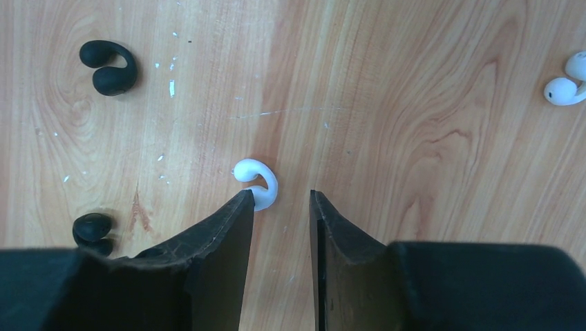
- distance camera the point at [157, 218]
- 17.0 cm
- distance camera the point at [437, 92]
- 15.9 cm
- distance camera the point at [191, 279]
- 5.9 cm
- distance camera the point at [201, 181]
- 16.6 cm
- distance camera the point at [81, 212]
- 16.8 cm
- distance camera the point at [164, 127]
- 15.9 cm
